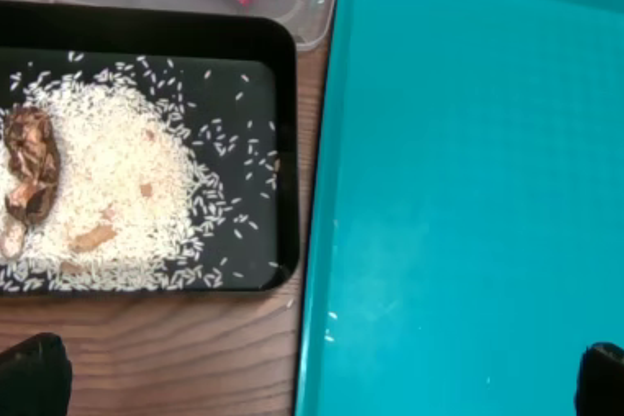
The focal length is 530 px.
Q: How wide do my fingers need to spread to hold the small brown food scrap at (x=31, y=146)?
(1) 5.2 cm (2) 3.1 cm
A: 2
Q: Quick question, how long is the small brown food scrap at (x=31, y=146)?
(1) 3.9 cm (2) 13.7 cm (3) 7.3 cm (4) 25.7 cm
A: 3
